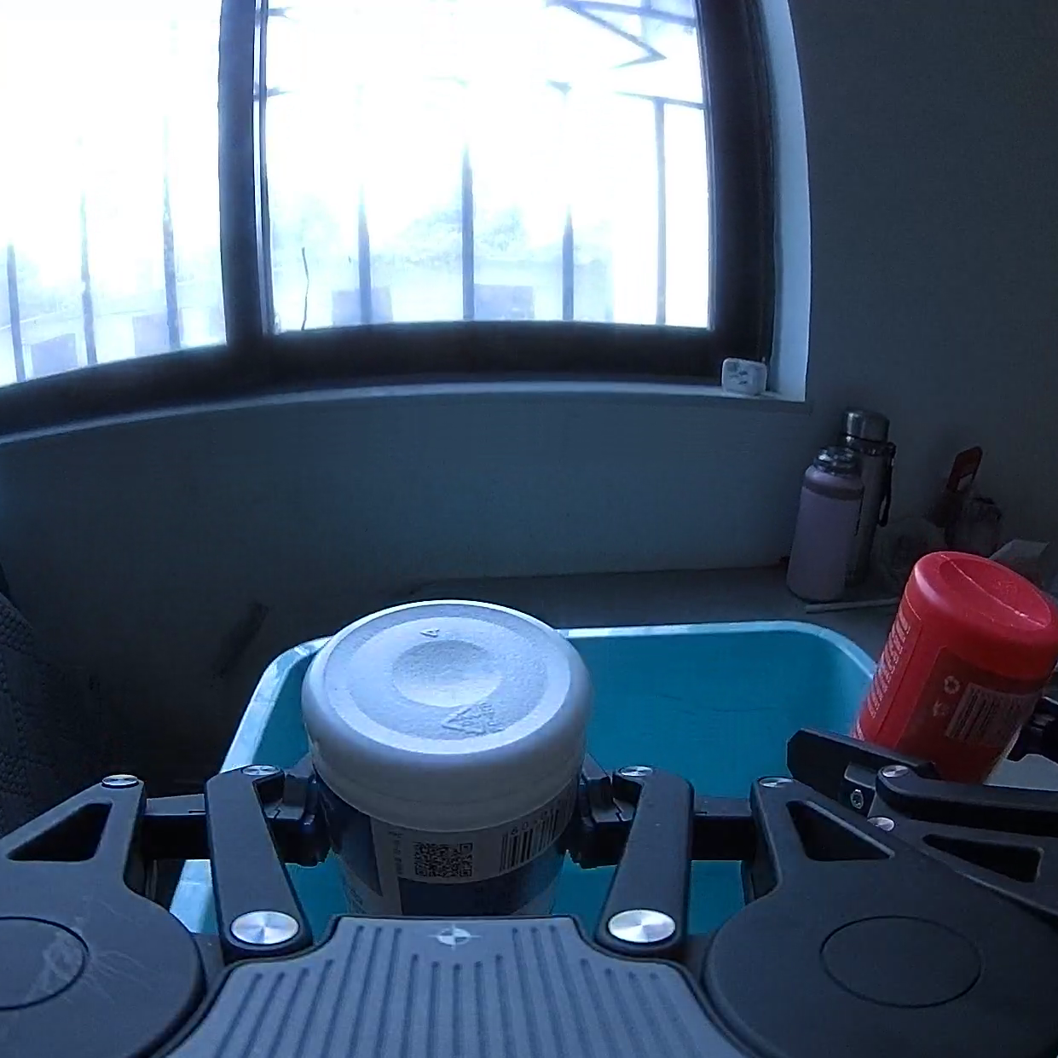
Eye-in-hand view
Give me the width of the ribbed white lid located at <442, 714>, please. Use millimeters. 43 mm
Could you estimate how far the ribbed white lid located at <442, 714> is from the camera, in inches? 3.6 in
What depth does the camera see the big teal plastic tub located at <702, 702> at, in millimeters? 340 mm
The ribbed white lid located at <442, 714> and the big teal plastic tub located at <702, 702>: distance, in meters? 0.289 m
